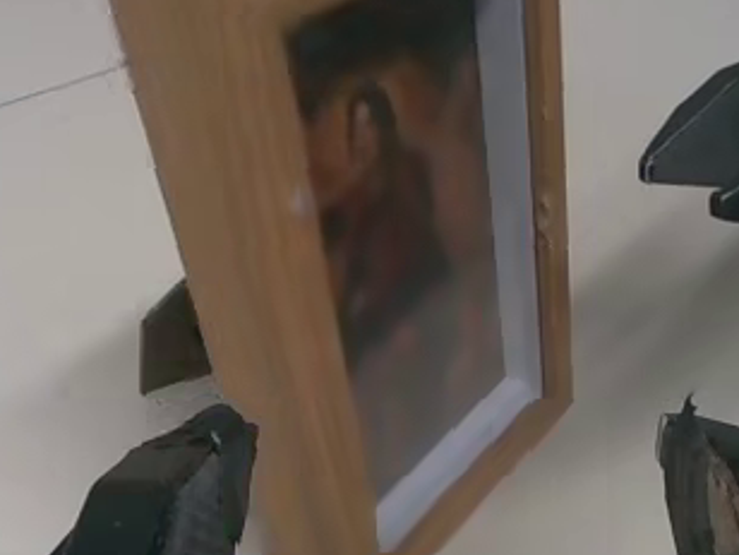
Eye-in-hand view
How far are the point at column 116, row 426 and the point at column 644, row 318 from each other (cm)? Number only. 17.7
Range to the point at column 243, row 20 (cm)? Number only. 14.5
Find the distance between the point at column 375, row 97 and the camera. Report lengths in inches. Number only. 7.3
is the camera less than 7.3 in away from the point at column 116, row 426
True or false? false
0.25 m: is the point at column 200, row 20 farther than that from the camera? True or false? false
